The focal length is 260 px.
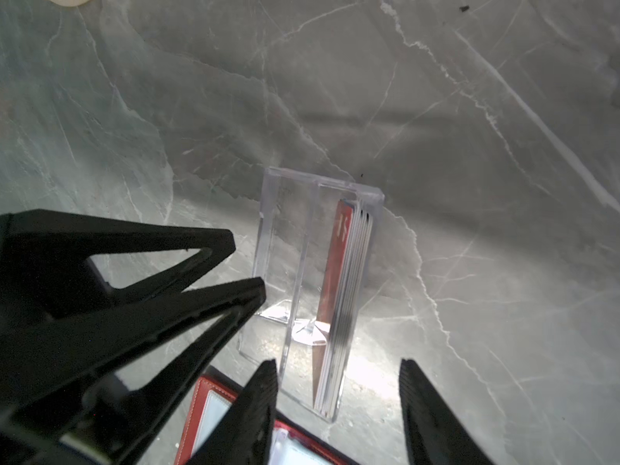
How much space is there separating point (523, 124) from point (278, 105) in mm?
152

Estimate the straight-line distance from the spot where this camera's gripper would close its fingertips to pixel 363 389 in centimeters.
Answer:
10.6

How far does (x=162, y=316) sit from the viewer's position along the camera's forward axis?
9.2 cm

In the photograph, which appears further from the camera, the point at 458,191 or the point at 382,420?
the point at 382,420

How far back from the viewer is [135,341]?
84mm

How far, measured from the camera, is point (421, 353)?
0.17 metres

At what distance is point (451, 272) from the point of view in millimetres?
154

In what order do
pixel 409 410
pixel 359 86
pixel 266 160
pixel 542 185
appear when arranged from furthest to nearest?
pixel 266 160
pixel 359 86
pixel 542 185
pixel 409 410

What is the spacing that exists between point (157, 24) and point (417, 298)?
0.28 m

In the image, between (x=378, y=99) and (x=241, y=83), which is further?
(x=241, y=83)

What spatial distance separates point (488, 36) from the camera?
0.14 m

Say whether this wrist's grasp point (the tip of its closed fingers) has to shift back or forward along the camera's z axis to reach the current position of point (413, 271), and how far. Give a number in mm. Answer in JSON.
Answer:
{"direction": "forward", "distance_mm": 67}

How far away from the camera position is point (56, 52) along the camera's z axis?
0.26 metres

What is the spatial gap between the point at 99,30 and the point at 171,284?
0.804 ft

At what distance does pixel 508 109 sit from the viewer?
0.444 ft

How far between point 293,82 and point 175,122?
104mm

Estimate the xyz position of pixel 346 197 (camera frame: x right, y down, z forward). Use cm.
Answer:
(2.6, -2.2, 17.2)

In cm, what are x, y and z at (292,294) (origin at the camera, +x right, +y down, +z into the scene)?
(-1.1, 4.2, 19.2)

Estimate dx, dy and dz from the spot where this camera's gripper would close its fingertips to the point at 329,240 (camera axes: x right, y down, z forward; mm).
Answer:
(7, -43, 83)

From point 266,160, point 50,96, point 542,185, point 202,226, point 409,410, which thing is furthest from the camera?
point 50,96

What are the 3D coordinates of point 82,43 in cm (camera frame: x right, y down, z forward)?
(-19.9, -15.6, 24.8)

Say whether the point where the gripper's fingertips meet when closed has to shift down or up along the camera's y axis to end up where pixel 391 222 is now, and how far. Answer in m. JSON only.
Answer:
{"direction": "up", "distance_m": 0.054}

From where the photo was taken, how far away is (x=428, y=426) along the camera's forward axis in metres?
0.07

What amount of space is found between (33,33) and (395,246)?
14.88 inches

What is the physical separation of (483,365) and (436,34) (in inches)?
7.40

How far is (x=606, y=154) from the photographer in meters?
0.12

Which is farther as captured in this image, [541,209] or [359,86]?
[359,86]
